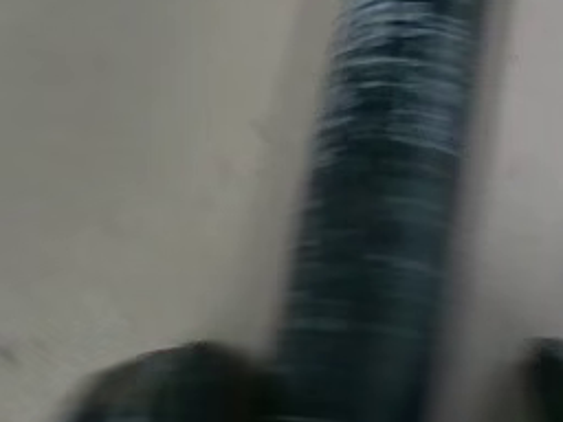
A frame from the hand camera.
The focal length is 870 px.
Is the red marker seen at x=377, y=174 less than 0.04 meters away from where the picture was taken?
[a] No
[b] Yes
[a] No
What's the range from the camera to the spot at x=559, y=262?
[a] 0.071 meters
[b] 0.105 meters
[b] 0.105 meters
What's the depth to the spot at x=524, y=321?
[a] 0.026 meters
[b] 0.052 meters
[c] 0.202 meters
[d] 0.102 meters
[d] 0.102 meters
Which is nearest the camera out of the spot at x=339, y=236 and the spot at x=73, y=126?
[a] the spot at x=339, y=236
[b] the spot at x=73, y=126
[a] the spot at x=339, y=236
Report the depth value at the spot at x=421, y=93.
[a] 0.201 meters
[b] 0.853 meters
[c] 0.098 meters
[d] 0.414 meters
[c] 0.098 meters
What distance separates the spot at x=53, y=42 from the camera?
[a] 0.054 meters
[b] 0.119 meters
[c] 0.575 meters
[d] 0.262 meters
[b] 0.119 meters
